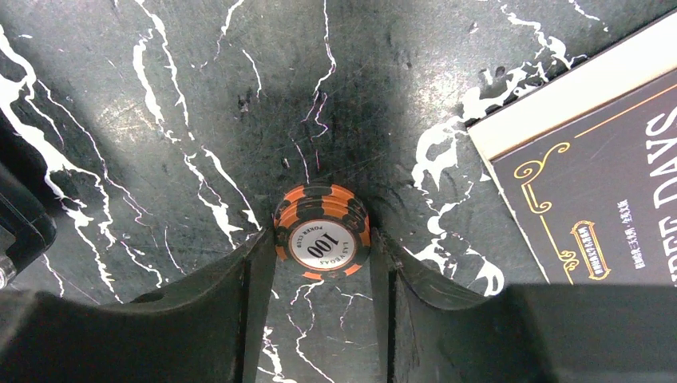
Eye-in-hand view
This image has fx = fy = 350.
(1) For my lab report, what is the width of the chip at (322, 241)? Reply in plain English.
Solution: The real-world width of the chip at (322, 241) is close to 3.7 centimetres.
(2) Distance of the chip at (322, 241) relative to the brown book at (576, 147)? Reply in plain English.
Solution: The distance separating the brown book at (576, 147) and the chip at (322, 241) is roughly 9.1 centimetres.
